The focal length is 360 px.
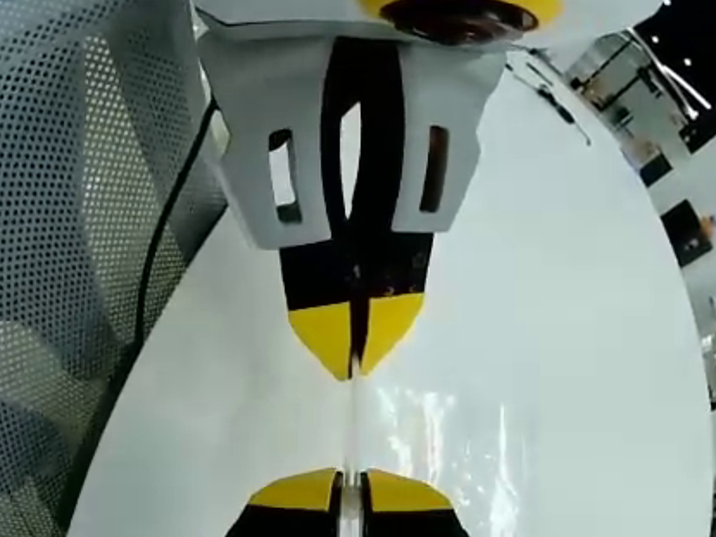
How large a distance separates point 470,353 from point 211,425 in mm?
190

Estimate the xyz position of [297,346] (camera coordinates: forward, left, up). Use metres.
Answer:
(0.206, 0.035, -0.045)

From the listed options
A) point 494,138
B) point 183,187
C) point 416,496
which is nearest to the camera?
point 416,496

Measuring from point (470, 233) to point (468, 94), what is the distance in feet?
0.84

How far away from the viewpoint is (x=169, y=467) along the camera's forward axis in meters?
0.14

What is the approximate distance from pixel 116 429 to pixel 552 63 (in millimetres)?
4720

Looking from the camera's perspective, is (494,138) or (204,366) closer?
(204,366)

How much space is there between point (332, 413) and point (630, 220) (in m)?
0.91

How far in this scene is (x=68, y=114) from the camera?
0.11m

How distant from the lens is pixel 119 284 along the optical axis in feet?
0.57

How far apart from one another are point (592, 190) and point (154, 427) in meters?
0.81

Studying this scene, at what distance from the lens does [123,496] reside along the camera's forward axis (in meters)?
0.12

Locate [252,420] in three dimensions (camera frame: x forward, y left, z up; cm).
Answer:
(17.3, 5.5, -7.9)

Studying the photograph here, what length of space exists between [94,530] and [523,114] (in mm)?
827

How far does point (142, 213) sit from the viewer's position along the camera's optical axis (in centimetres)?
17.6

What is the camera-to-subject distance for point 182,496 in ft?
0.45

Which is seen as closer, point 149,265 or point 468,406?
point 149,265

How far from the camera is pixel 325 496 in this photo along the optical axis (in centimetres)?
8.5

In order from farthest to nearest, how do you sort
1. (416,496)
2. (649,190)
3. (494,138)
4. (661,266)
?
(649,190), (661,266), (494,138), (416,496)

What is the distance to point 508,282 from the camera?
32.6 centimetres

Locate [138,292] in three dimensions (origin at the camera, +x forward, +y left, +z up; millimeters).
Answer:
(188, 130, -13)

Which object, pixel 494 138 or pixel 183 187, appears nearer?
pixel 183 187

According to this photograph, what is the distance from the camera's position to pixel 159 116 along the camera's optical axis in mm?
163
